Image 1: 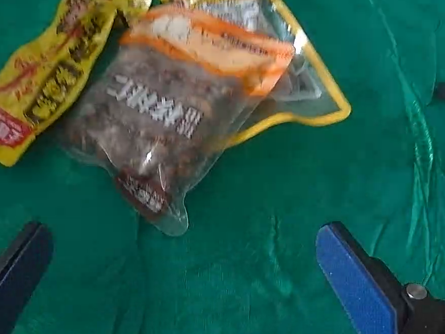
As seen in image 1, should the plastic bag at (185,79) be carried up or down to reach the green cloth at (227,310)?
down
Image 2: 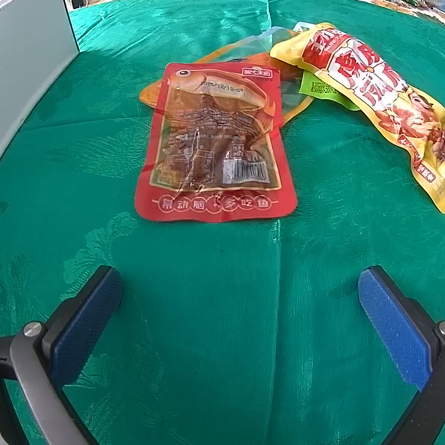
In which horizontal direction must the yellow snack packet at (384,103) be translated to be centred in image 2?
left
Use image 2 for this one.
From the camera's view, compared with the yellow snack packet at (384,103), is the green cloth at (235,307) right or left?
left
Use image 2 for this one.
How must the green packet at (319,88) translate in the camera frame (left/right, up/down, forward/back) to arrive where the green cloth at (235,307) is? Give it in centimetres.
left by 5.5, down by 11.4, back by 6.8
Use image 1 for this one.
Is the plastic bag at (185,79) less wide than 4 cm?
no
